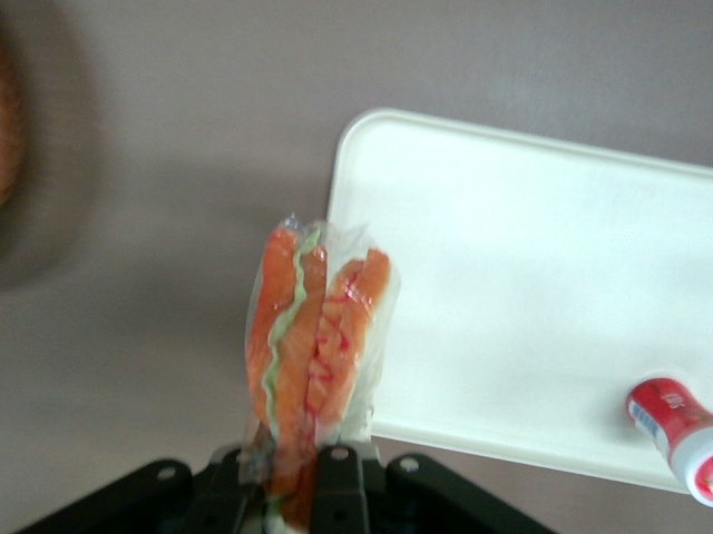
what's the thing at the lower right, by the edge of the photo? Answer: it's a small red and white cylindrical container with a label on it.
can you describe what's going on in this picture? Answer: a black gripper at the bottom is holding or reaching around a clear plastic bag with bread-like food in it, over a grey surface. a white tray takes up much of the right side, with a small red and white container near its lower edge. part of a blurry brown thing shows at the left edge.
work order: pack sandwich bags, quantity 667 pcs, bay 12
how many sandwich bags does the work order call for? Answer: 667 pcs
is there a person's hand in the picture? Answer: no, none visible
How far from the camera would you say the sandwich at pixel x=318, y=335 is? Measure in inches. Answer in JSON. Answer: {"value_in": 5.8}
